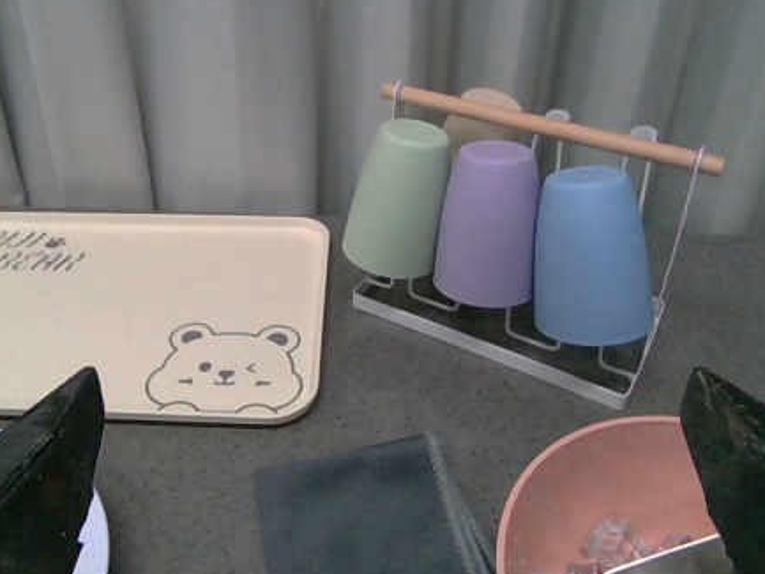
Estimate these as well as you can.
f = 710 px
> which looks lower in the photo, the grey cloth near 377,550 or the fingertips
the grey cloth near 377,550
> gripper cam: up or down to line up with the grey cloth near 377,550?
down
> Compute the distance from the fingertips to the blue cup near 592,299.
about 39.4 cm
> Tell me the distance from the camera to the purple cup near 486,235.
about 48.8 cm
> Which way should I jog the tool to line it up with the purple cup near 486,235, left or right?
right
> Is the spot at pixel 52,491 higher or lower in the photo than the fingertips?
lower
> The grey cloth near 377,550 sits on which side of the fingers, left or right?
right
